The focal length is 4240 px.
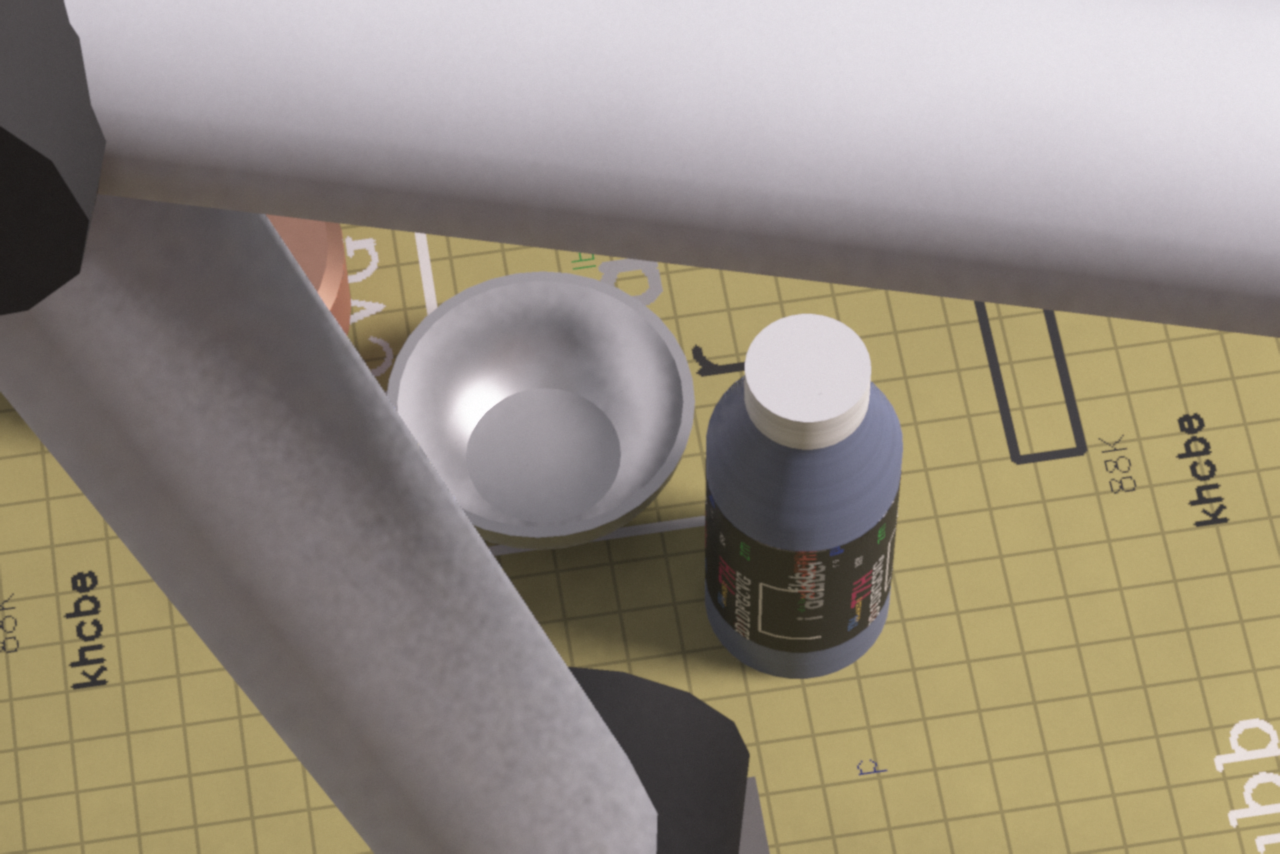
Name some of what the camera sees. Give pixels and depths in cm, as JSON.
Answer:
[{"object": "bottle", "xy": [801, 502], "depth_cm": 102.2}]

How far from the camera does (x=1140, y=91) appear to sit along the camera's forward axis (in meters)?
0.597

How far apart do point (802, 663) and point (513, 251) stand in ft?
0.501

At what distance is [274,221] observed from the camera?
112.7 cm

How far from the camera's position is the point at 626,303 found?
1.117 m

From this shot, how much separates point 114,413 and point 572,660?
1.496ft

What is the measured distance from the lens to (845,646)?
108.7 cm

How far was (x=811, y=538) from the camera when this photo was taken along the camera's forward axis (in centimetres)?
103.1

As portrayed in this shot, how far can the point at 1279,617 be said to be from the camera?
3.621 ft

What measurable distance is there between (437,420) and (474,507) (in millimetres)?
27

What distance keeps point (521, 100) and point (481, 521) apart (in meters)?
0.501

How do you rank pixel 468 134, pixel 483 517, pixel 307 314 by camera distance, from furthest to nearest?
pixel 483 517 → pixel 307 314 → pixel 468 134

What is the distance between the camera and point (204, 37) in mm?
584

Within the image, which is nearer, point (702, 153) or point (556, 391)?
point (702, 153)

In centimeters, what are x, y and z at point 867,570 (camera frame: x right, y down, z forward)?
(5.7, 3.6, 105.8)

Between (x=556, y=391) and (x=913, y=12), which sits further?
(x=556, y=391)

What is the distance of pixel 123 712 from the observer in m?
1.093

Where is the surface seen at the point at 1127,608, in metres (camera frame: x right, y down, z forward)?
(0.127, 0.047, 1.106)
